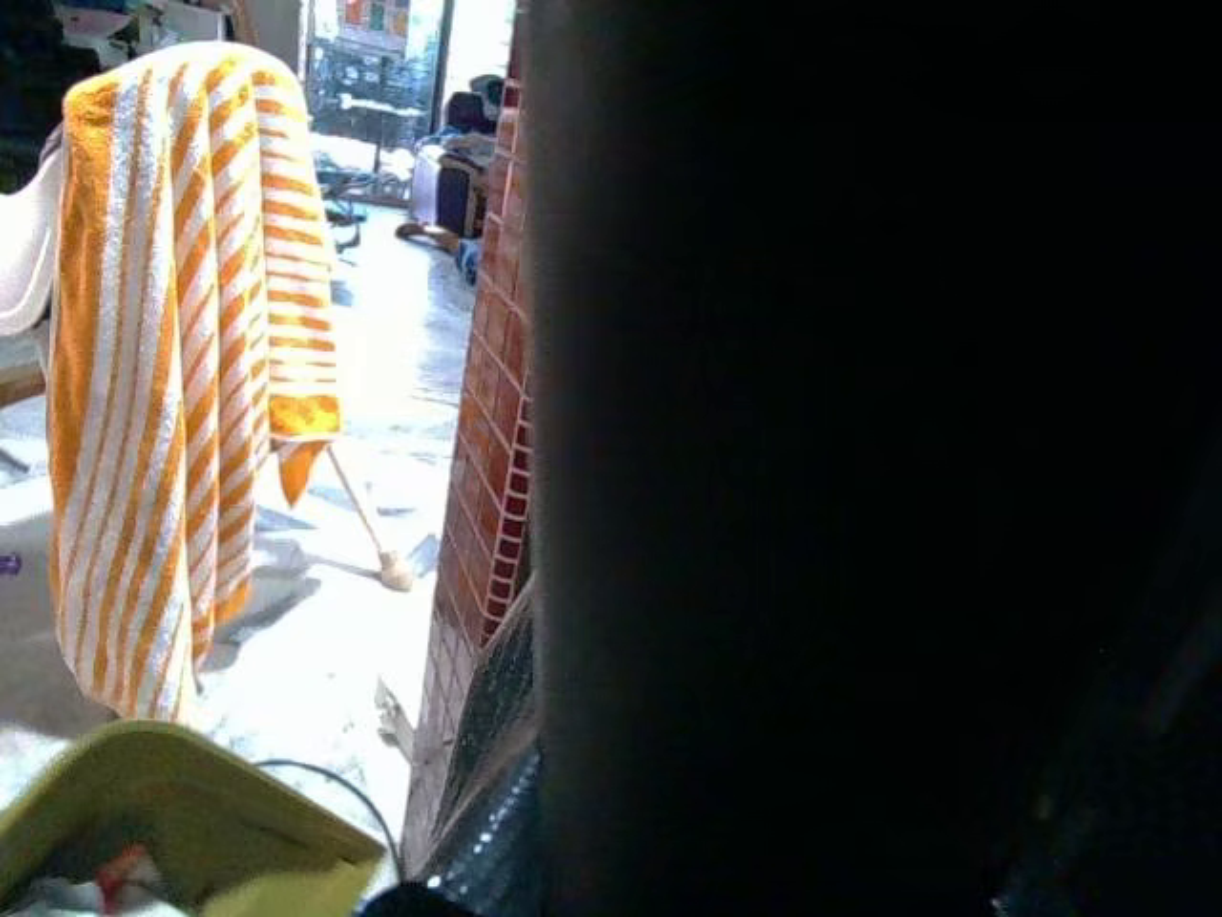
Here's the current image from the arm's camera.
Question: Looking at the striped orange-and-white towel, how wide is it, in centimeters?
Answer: ~35.1 cm

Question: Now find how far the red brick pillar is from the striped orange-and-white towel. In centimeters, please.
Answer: ~47.8 cm

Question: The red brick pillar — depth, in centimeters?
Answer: ~60.4 cm

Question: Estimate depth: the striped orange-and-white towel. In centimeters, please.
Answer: ~87.3 cm

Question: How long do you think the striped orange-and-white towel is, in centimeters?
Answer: ~78.5 cm

